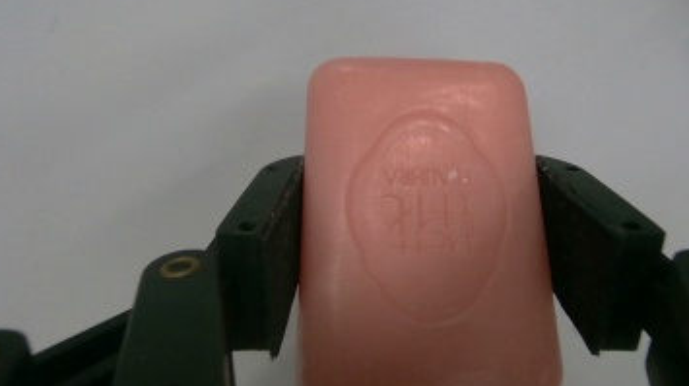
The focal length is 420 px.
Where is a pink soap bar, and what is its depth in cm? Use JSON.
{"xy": [427, 319], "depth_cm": 7.0}
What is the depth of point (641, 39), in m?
0.170
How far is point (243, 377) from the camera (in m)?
0.109
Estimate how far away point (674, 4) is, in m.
0.178
